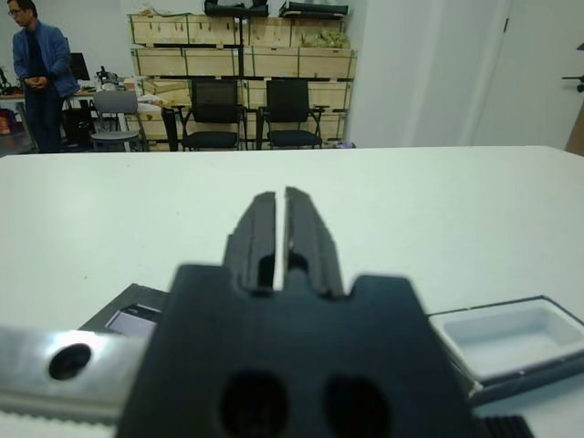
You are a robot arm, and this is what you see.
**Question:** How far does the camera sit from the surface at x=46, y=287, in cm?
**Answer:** 22.8

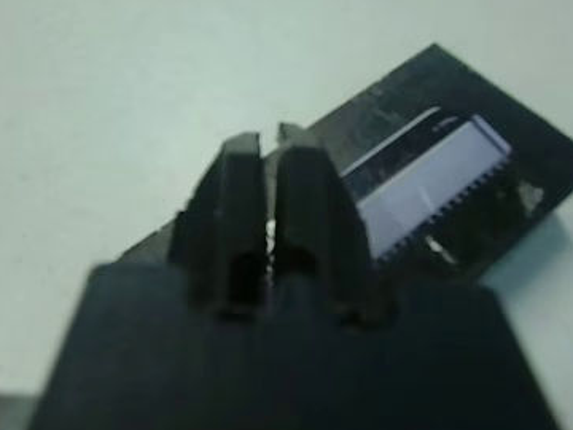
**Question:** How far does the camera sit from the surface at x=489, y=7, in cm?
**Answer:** 16.9

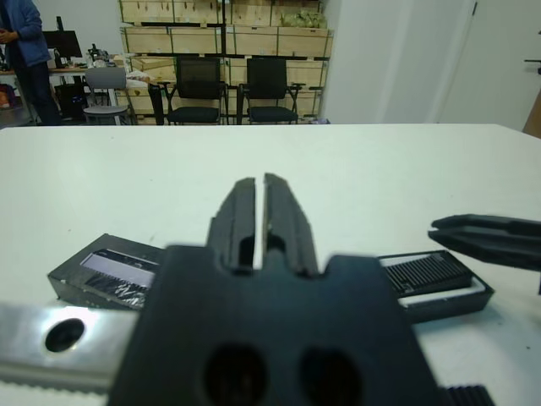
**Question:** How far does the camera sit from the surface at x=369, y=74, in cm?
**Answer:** 242.7

